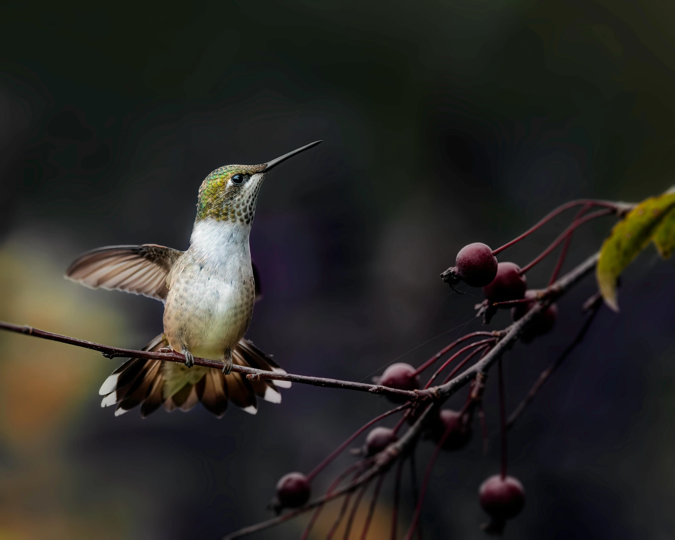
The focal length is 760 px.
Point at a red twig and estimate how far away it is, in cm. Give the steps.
Position in the image: (555, 214)
Edges: (492, 252), (615, 203)
Size in pixels = √((615 - 492)² + (252 - 203)²) = 132 px
True size ≈ 3.6 cm
Depth = focal length × true size / size in pixels = 760 × 3.6 / 132 = 20.7 cm
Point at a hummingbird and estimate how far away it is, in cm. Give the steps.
Position in the image: (193, 302)
Edges: (171, 409), (223, 167)
Size in pixels = √((223 - 171)² + (409 - 167)²) = 248 px
True size ≈ 6.5 cm
Depth = focal length × true size / size in pixels = 760 × 6.5 / 248 = 19.9 cm
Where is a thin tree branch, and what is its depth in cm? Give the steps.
Position in the image: (555, 364)
Edges: (506, 427), (601, 297)
Size in pixels = √((601 - 506)² + (427 - 297)²) = 161 px
True size ≈ 4.6 cm
Depth = focal length × true size / size in pixels = 760 × 4.6 / 161 = 21.7 cm
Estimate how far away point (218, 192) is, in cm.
19.8
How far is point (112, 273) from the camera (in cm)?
22.1
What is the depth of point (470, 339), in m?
0.198
